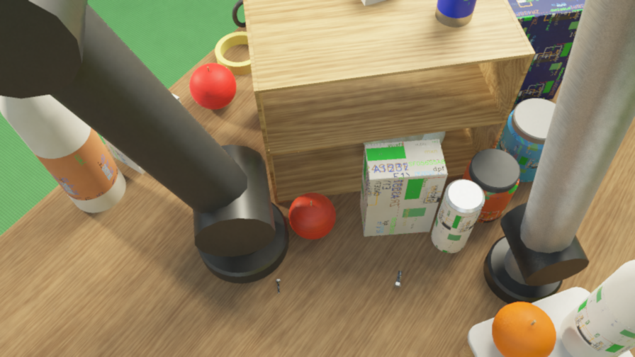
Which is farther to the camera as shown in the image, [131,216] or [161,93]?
[131,216]

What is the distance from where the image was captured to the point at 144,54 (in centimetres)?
220.8

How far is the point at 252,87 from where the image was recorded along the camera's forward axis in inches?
40.09

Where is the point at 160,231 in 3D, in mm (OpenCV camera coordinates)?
(-251, 84, 857)

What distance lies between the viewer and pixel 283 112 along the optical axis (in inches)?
31.64

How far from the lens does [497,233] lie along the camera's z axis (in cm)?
83.7

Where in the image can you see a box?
(401, 186)

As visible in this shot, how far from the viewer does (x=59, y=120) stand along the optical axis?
0.704 metres

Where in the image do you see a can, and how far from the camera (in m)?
(457, 215), 0.722 m

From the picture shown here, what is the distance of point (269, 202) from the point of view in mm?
721

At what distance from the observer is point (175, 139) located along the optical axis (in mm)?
559

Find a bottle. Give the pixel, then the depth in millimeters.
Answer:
(66, 151), 746 millimeters

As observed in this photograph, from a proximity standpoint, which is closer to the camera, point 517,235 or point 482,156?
point 517,235

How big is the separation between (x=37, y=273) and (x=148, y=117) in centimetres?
45.2

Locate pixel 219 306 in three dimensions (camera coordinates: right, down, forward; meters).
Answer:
(-0.144, 0.188, 0.786)

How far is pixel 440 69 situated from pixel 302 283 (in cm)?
39.5

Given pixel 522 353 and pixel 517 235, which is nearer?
pixel 522 353

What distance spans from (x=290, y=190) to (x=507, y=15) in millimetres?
418

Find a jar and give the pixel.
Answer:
[493, 180]

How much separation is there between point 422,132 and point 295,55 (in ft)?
0.730

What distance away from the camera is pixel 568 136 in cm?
46.8
